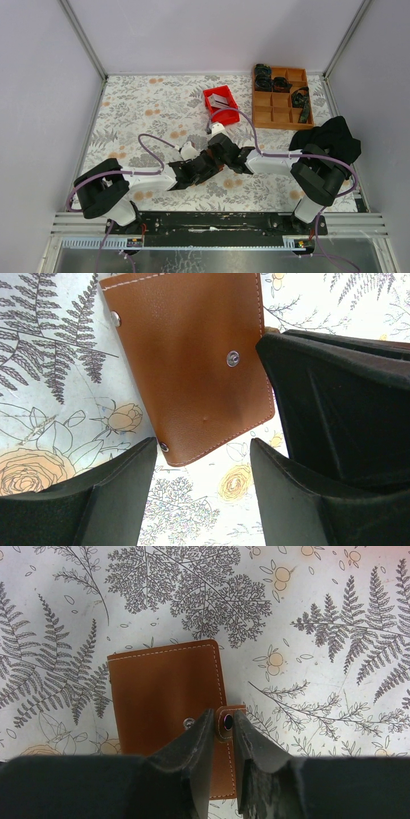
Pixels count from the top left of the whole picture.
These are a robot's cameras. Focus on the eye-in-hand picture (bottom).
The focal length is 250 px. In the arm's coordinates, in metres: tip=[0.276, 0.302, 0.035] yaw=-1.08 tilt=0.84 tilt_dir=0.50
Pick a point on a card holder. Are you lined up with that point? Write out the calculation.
Card holder: pixel (165, 699)
Going straight down, the gripper lands at: (223, 715)
Offset right in the picture ≈ -0.037 m
Offset up in the picture ≈ 0.010 m
Picture right, in the arm's axes = (cos(yaw), sin(yaw)) = (cos(-1.08), sin(-1.08)) = (0.471, -0.882)
Picture up, in the arm's axes = (-sin(yaw), cos(yaw)) = (0.882, 0.471)
Move = offset right × picture right + offset up × picture up = -0.037 × (0.471, -0.882) + 0.010 × (0.882, 0.471) = (-0.009, 0.037) m
New position = tip + move = (0.276, 0.302) + (-0.009, 0.037) = (0.267, 0.339) m
Length of the move = √((-0.009)² + 0.037²) = 0.038 m
Lined up (within 0.02 m)? 0.038 ≥ 0.02, so no
